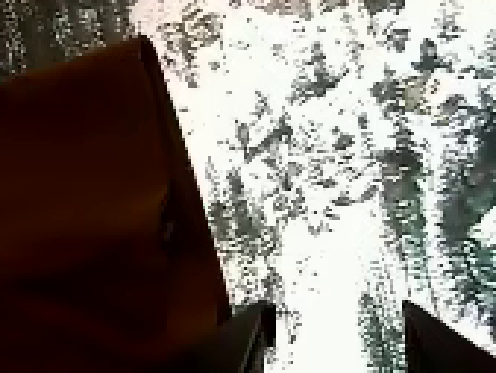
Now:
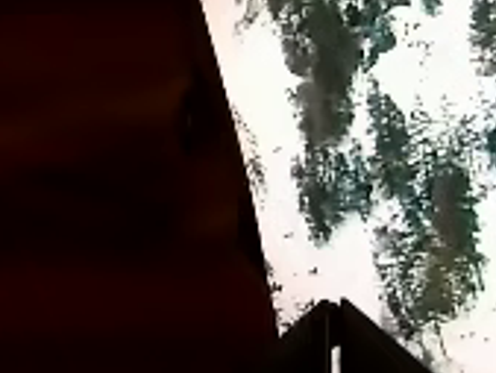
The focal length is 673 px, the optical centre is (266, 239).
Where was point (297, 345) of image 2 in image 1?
on the gripper
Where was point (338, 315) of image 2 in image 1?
on the gripper
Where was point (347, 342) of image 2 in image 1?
on the gripper
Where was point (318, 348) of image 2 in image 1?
on the gripper
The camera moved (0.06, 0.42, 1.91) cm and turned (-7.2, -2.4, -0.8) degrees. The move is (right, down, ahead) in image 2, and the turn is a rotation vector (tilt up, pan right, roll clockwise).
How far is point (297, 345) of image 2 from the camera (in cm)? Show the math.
Same point in image 1: it moves with the camera, so can't triangulate
Estimated depth ≈ 13.5 cm
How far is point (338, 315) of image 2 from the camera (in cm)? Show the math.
Same point in image 1: it moves with the camera, so can't triangulate
Estimated depth ≈ 15.6 cm
